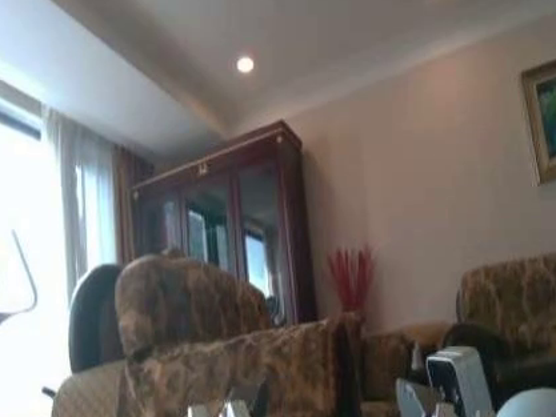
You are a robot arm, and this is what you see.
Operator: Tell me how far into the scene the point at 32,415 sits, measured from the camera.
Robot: 10.9 ft
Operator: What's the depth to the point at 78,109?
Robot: 11.8 ft
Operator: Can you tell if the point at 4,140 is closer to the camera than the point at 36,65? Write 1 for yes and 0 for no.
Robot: 0
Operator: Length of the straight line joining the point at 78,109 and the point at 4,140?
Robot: 2.0 ft
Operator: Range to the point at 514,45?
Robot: 10.4 ft
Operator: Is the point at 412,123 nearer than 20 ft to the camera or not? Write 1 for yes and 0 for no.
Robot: 1
